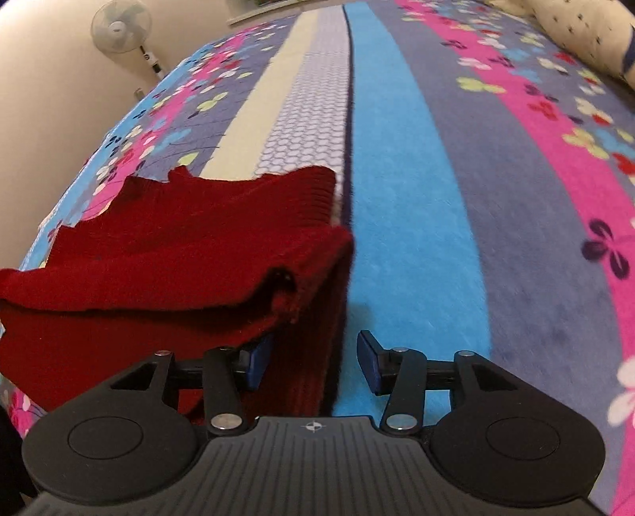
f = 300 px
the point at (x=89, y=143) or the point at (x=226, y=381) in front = the point at (x=226, y=381)
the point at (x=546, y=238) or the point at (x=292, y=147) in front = the point at (x=546, y=238)
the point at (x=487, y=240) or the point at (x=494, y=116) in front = the point at (x=487, y=240)
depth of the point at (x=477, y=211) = 23.0 centimetres
